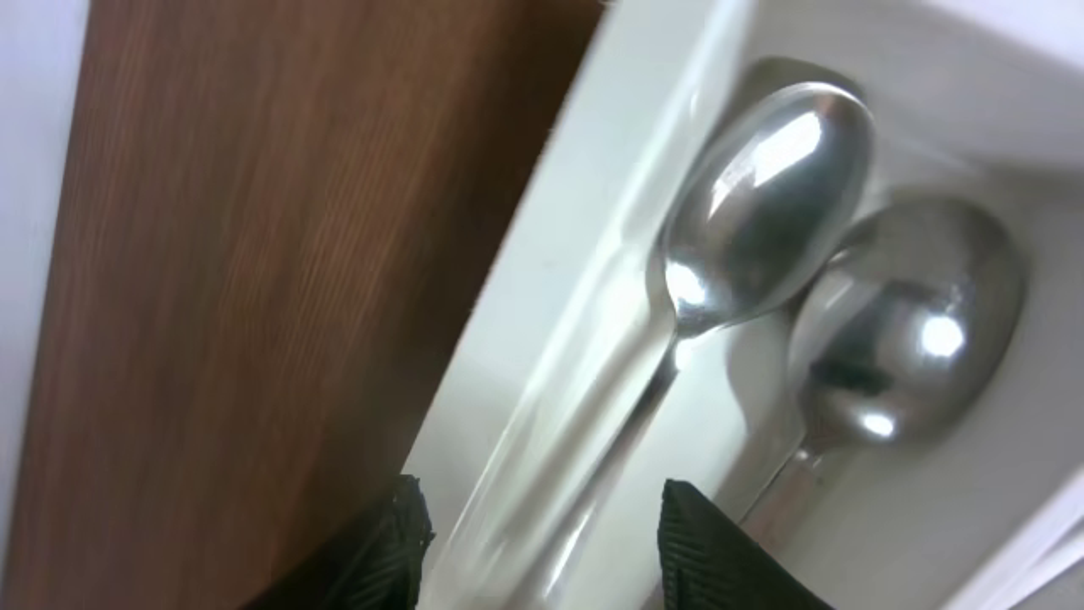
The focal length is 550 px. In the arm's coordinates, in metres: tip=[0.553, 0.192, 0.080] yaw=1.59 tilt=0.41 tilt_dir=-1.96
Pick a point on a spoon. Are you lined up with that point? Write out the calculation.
Spoon: pixel (905, 324)
Where the gripper would land: (632, 358)
Offset right in the picture: about 0.064 m
Offset up in the picture: about 0.022 m
Picture right, in the arm's axes = (cos(yaw), sin(yaw)) = (cos(1.59), sin(1.59)) = (-0.019, 1.000)
Picture up, in the arm's axes = (-sin(yaw), cos(yaw)) = (-1.000, -0.019)
Move = offset right * picture right + offset up * picture up = 0.064 * (-0.019, 1.000) + 0.022 * (-1.000, -0.019) = (-0.023, 0.064) m
Target = tip + move = (0.553, 0.192) + (-0.023, 0.064) = (0.530, 0.256) m
Length of the move = sqrt((-0.023)^2 + 0.064^2) = 0.068 m
Lined up (within 0.02 m)? 0.068 >= 0.02, so no
